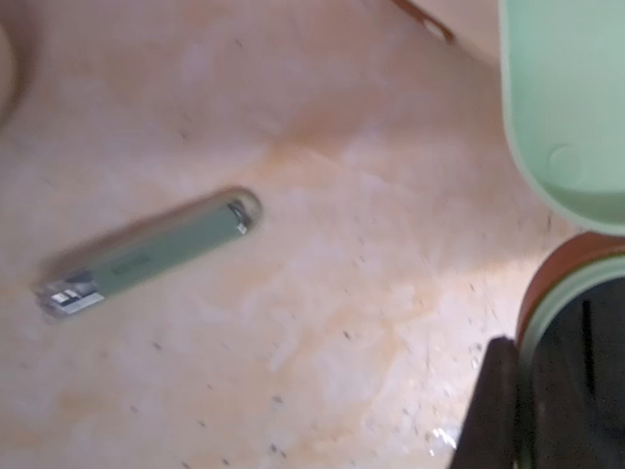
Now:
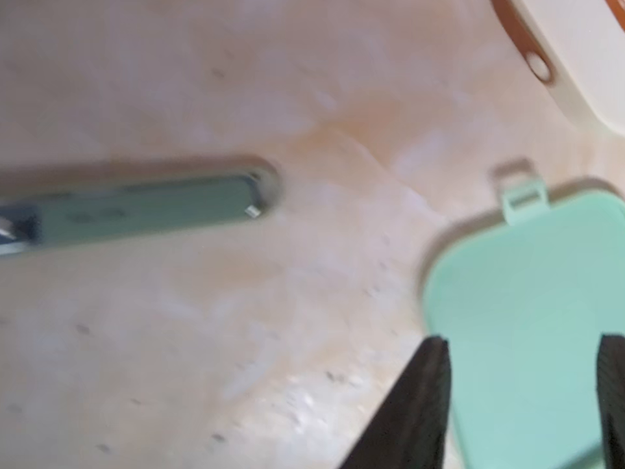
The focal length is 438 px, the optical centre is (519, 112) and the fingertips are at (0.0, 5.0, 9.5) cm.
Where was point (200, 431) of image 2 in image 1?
[263, 397]
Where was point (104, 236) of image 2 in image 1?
[145, 277]
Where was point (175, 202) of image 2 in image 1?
[182, 239]
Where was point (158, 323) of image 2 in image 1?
[206, 329]
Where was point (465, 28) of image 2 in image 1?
[367, 21]
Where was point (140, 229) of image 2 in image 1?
[167, 265]
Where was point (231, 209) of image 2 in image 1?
[226, 232]
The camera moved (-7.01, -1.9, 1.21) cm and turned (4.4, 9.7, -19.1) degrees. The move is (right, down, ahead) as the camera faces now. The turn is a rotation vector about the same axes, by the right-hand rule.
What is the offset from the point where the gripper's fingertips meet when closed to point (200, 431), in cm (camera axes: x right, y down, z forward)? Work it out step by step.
Match in image 1: (263, 397)
Lens distortion: small
Corrected for the turn = (263, 397) rotated by (-4.4, -9.7, 19.1) degrees = (27, 359)
Disparity in x = 27 - 200 = -173 px
Pixels from centre = 27 - 519 = -492 px
Depth = (focal length · move right - pixels from centre · move ahead) / disparity = (438 · (-7.01) - (-492) · 1.21) / (-173) = (-3070.38 - (-595.32)) / (-173) = -2475.06 / (-173) = 14.3 cm
Right of the camera ≈ -10.5 cm
Down from the camera ≈ 9.8 cm
Offset = (right, down, depth) - fingertips = (-10.5, 9.8, 14.3) - (0.0, 5.0, 9.5) = (-10.5, 4.8, 4.8) cm
Between the fingers? no
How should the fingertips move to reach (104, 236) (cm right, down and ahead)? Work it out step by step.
Match in image 1: (145, 277)
Lens distortion: small
Corrected for the turn = (145, 277) rotated by (-4.4, -9.7, 19.1) degrees = (-69, 176)
Disparity in x = -69 - 104 = -173 px
Pixels from centre = -69 - 519 = -588 px
Depth = (focal length · move right - pixels from centre · move ahead) / disparity = (438 · (-7.01) - (-588) · 1.21) / (-173) = (-3070.38 - (-711.48)) / (-173) = -2358.9 / (-173) = 13.6 cm
Right of the camera ≈ -13.0 cm
Down from the camera ≈ 3.6 cm
Offset = (right, down, depth) - fingertips = (-13.0, 3.6, 13.6) - (0.0, 5.0, 9.5) = (-13.0, -1.4, 4.1) cm
Between the fingers? no
